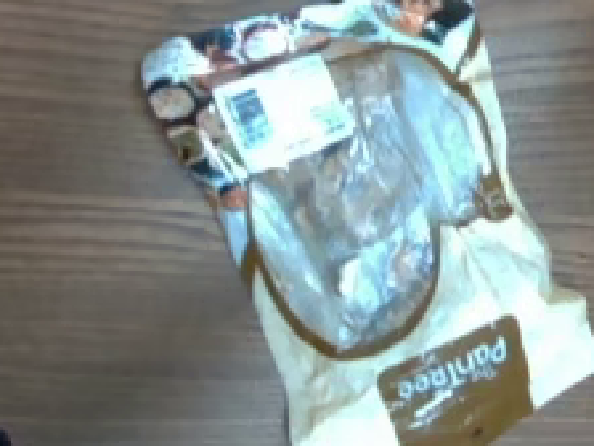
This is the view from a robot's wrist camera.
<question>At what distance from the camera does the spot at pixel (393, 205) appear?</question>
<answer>Around 383mm.</answer>
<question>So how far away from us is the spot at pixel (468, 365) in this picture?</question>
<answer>Close to 383mm.</answer>
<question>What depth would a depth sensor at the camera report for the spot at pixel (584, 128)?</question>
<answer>417mm.</answer>
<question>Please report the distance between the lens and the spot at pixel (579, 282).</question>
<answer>The camera is 419mm from the spot at pixel (579, 282).</answer>
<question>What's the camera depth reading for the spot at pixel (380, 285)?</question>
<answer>The spot at pixel (380, 285) sits about 384mm away.</answer>
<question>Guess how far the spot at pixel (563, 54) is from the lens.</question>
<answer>Around 416mm.</answer>
